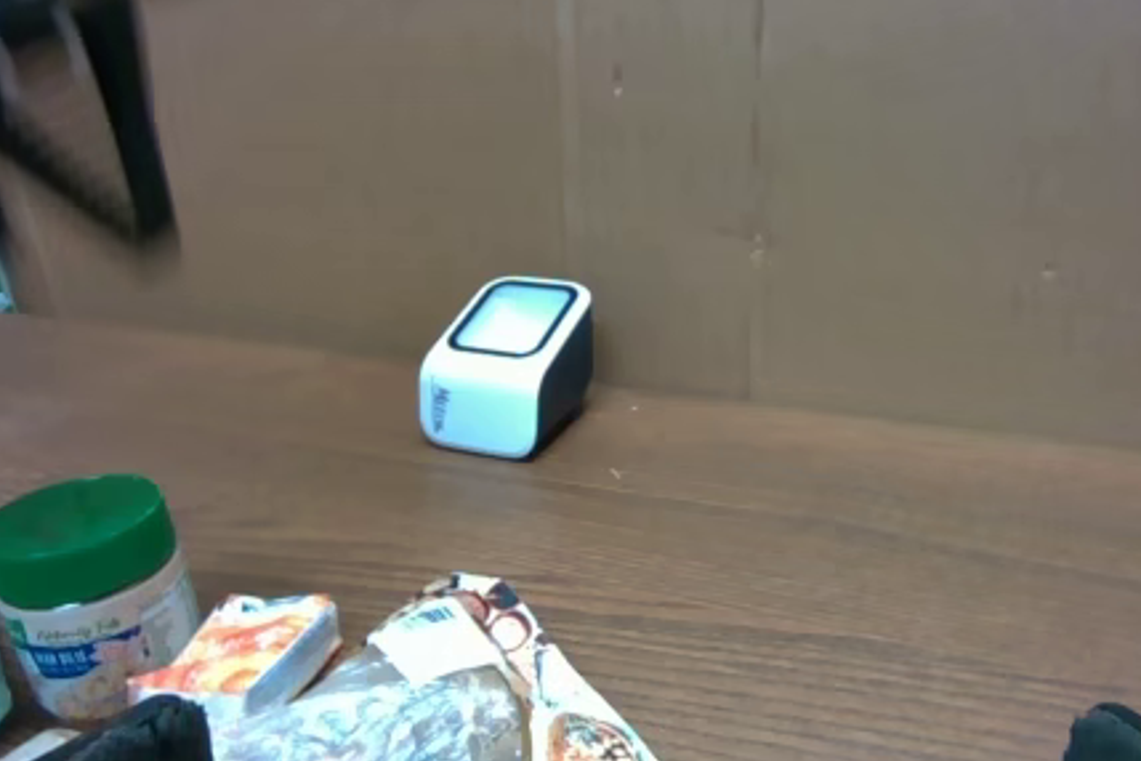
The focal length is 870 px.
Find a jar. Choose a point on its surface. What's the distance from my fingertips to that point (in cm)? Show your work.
Where the fingertips would meet: pixel (655, 744), depth: about 9.5 cm
Jar: pixel (83, 562), depth: about 32.8 cm
Ahead = object depth - fingertip depth = 32.8 - 9.5 = 23.3 cm
Right of the fingertips: about -21.9 cm
Down from the fingertips: about 1.7 cm
Straight-line distance = sqrt(ahead^2 + right^2 + down^2) = sqrt(23.3^2 + (-21.9)^2 + 1.7^2) = 32.0 cm
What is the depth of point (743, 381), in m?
0.658
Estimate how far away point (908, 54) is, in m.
0.527
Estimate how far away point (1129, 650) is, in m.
0.393
